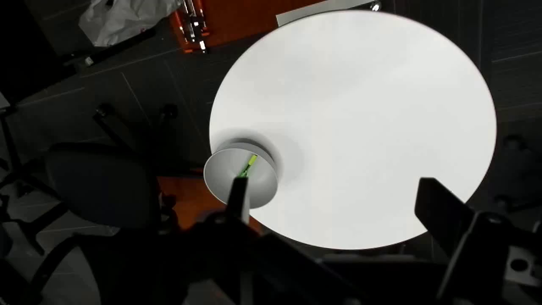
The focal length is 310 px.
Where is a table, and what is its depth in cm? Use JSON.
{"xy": [359, 127], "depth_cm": 64.8}
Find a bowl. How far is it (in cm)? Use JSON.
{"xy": [220, 178], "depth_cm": 73.7}
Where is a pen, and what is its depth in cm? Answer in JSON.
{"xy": [252, 160], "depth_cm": 72.4}
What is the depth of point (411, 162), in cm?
67.2
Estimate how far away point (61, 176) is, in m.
1.268
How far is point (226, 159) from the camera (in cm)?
72.6
